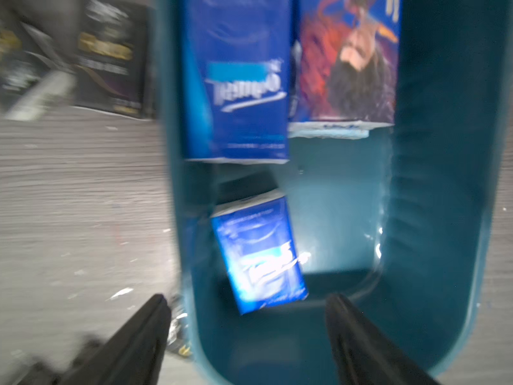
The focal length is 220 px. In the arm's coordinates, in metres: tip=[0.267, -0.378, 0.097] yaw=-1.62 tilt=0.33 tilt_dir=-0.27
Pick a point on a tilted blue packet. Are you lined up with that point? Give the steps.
Tilted blue packet: pixel (259, 257)
Where the gripper would land: (237, 258)
Offset right in the picture: about 0.014 m
Offset up in the picture: about 0.000 m
Picture right, in the arm's axes = (cos(yaw), sin(yaw)) = (cos(-1.62), sin(-1.62)) = (-0.049, -0.999)
Picture up, in the arm's axes = (-sin(yaw), cos(yaw)) = (0.999, -0.049)
Move = offset right * picture right + offset up * picture up = 0.014 * (-0.049, -0.999) + 0.000 * (0.999, -0.049) = (-0.001, -0.014) m
Target = tip + move = (0.267, -0.378) + (-0.001, -0.014) = (0.266, -0.392) m
Distance to move = sqrt((-0.001)^2 + (-0.014)^2) = 0.014 m
Lined up (within 0.02 m)? 0.014 < 0.02, so yes
